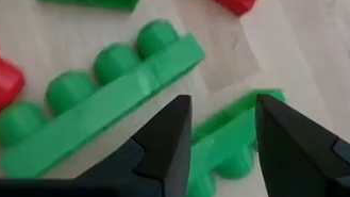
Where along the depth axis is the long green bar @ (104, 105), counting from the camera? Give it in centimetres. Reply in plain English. The long green bar @ (104, 105) sits 19.1 centimetres from the camera.
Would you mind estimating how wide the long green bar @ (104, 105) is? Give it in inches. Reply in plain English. Width-wise, the long green bar @ (104, 105) comes in at 0.8 inches.
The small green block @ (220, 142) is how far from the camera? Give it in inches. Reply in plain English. The distance from the camera to the small green block @ (220, 142) is 8.3 inches.
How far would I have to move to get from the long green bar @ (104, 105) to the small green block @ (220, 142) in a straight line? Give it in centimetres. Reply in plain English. The 3D distance between the long green bar @ (104, 105) and the small green block @ (220, 142) comes to 7.3 centimetres.
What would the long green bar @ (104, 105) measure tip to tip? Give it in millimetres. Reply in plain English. At full length, the long green bar @ (104, 105) measures close to 127 millimetres.
